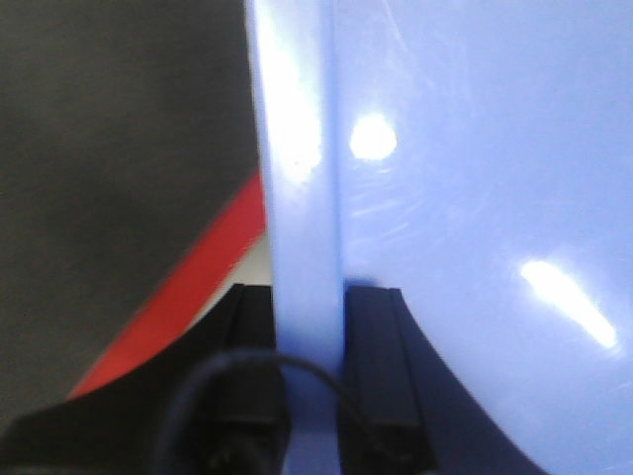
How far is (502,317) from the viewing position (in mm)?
140

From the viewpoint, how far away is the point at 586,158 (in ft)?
0.424

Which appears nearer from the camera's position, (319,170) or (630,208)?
(319,170)

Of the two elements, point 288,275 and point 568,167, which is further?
point 568,167

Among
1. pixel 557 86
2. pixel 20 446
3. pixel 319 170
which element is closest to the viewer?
pixel 20 446

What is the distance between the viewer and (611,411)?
14.5 cm

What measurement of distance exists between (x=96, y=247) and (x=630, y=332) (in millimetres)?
266

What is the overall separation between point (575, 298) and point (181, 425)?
0.384ft

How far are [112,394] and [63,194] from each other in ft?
0.881

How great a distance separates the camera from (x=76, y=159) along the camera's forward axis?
12.41 inches

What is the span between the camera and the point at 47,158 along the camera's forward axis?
12.37 inches

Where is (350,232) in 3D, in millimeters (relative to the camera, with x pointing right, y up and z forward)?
(13, -5, 135)

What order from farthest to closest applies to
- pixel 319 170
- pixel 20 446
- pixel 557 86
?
pixel 557 86 > pixel 319 170 > pixel 20 446

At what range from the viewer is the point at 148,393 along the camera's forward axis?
72 millimetres

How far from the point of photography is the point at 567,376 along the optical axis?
14.3 cm

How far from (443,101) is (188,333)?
8.4cm

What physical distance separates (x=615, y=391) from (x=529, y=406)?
0.083 ft

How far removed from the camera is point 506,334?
5.55 inches

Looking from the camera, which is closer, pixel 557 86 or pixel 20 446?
pixel 20 446

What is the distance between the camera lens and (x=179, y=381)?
7.5 cm

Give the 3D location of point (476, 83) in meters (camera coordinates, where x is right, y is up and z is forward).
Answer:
(0.043, 0.034, 0.125)

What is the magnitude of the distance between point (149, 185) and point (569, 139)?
0.809 feet

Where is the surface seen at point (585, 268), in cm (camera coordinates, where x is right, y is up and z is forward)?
(7.7, -1.5, 13.6)
